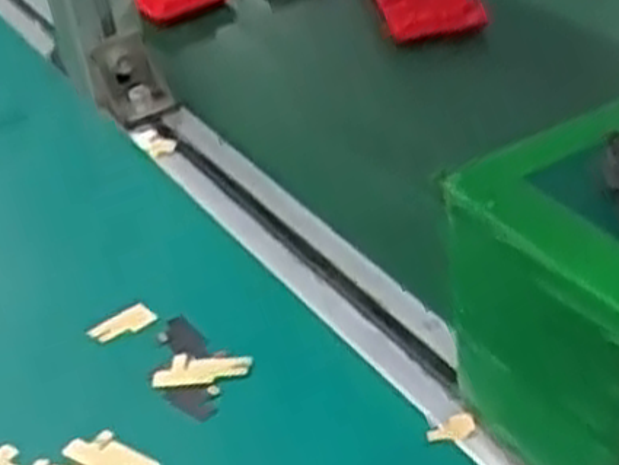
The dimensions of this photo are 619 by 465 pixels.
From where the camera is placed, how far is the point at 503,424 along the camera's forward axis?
420 millimetres

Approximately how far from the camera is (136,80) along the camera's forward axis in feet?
2.18

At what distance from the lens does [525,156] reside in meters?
0.38

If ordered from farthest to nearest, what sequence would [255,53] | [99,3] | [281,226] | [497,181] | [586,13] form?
[586,13] > [255,53] > [99,3] > [281,226] > [497,181]

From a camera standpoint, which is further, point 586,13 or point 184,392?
point 586,13

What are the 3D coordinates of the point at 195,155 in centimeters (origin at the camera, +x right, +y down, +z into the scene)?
(-6.0, -4.0, 60.6)

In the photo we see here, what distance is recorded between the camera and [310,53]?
2.488 ft

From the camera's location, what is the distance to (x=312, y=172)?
0.79 meters

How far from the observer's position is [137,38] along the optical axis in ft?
2.16

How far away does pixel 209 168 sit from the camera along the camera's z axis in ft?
1.98

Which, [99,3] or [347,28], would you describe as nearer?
[99,3]

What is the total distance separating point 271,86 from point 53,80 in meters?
0.14

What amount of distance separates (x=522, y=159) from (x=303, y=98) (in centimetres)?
40.1

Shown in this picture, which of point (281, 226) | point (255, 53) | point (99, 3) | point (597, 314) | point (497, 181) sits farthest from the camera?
point (255, 53)

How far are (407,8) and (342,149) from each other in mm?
123

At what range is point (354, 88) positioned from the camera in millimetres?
770

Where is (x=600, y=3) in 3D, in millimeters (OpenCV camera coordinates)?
(219, -171, 857)

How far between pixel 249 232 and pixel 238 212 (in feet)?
0.06

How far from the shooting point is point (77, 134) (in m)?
0.69

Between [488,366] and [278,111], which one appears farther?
[278,111]

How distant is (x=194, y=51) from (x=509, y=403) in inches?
15.39

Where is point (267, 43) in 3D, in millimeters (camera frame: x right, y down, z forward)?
(-27, -123, 751)

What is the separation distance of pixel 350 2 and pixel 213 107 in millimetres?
116
